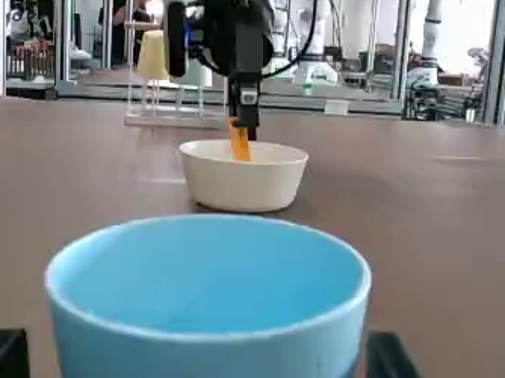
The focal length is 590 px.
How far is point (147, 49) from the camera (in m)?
1.088
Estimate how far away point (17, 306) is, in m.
0.304
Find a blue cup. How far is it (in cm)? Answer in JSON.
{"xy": [235, 375], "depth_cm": 10.8}
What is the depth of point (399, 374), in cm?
11.6
